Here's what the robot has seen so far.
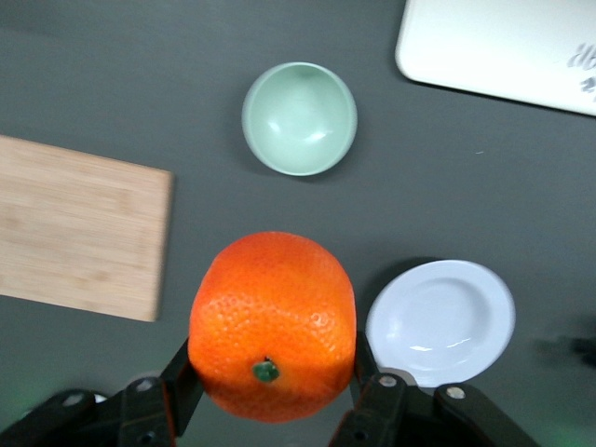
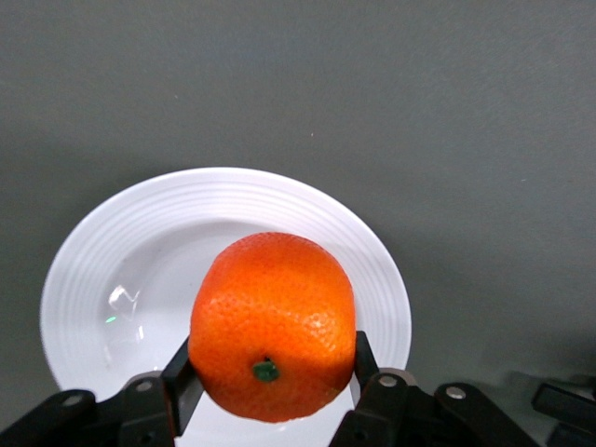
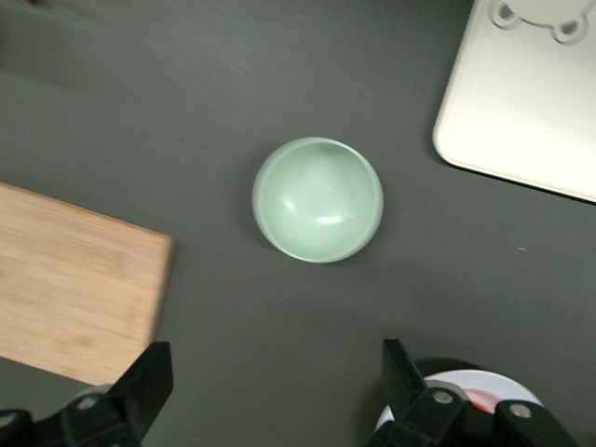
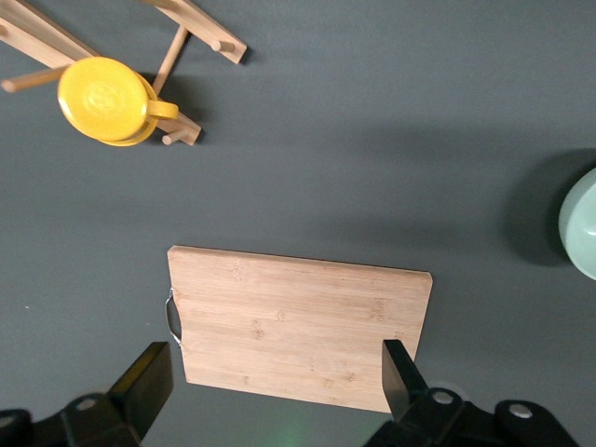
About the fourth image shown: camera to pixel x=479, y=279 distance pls roughly 43.1 cm
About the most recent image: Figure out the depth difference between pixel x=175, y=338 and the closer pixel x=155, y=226 roughly 7.8 cm
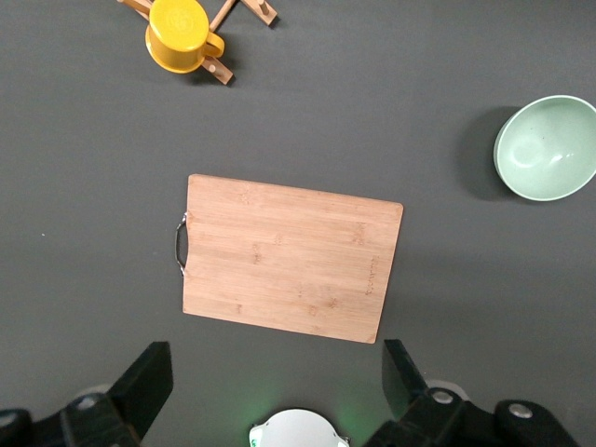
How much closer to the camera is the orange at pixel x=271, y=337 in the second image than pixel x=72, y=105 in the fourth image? 17.0 cm
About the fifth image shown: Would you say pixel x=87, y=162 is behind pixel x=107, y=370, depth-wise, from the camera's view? nope
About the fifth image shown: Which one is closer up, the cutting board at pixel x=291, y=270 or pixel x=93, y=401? pixel x=93, y=401
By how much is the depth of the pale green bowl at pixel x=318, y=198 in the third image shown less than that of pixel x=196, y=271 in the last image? 15.7 cm
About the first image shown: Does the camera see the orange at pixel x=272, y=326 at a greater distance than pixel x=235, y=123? nope
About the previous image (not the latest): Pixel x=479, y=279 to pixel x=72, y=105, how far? roughly 45.3 cm
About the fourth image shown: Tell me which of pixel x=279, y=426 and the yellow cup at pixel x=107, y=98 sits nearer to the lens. the yellow cup at pixel x=107, y=98
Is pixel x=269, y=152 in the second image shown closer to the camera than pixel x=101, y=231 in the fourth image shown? yep
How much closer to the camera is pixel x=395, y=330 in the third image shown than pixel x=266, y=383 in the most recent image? 17.8 cm
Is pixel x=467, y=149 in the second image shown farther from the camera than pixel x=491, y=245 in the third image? nope
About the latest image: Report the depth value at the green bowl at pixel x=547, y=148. roughly 50.6 cm
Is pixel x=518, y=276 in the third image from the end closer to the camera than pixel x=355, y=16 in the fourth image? nope
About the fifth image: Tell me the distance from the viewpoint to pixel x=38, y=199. roughly 60.1 cm
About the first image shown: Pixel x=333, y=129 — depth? roughly 47.6 cm
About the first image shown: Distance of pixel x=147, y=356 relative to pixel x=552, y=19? roughly 76.0 cm
